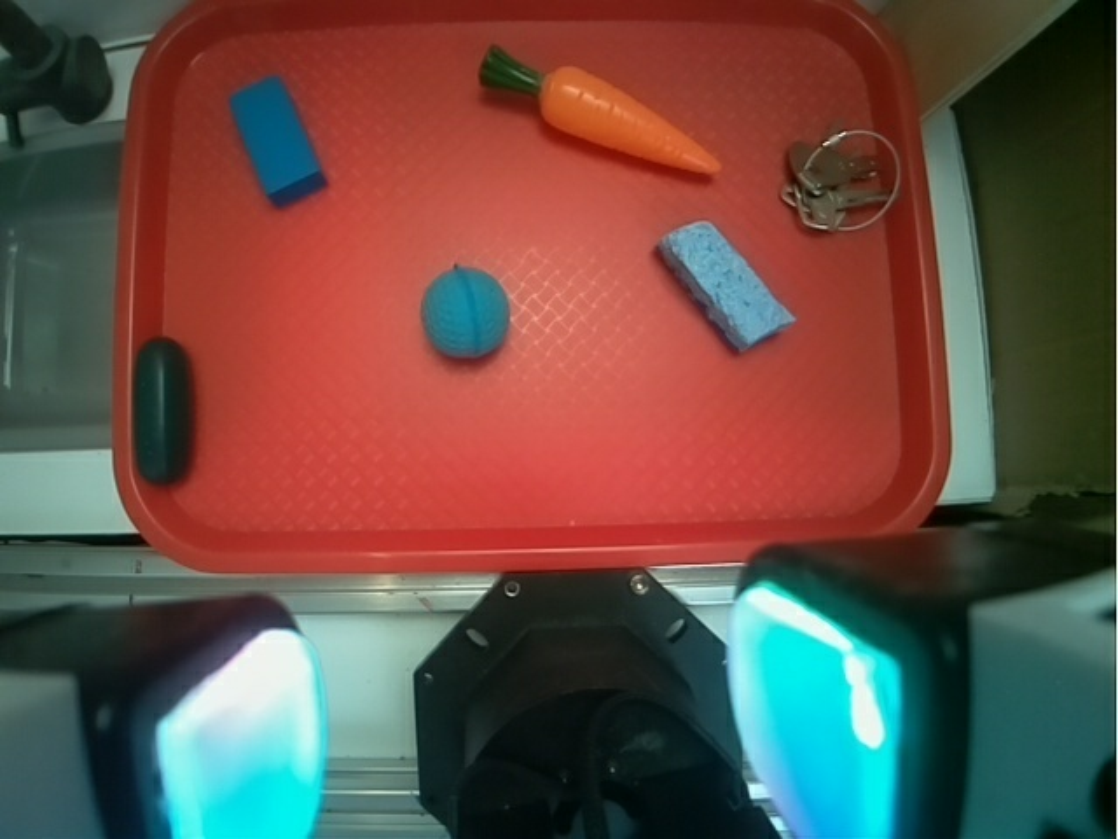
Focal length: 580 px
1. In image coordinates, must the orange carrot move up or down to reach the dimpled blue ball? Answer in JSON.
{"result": "down"}
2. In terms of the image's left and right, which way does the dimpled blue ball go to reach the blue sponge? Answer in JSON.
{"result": "right"}
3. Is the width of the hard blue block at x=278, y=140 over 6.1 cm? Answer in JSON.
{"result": false}
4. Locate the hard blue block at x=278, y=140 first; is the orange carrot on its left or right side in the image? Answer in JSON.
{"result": "right"}
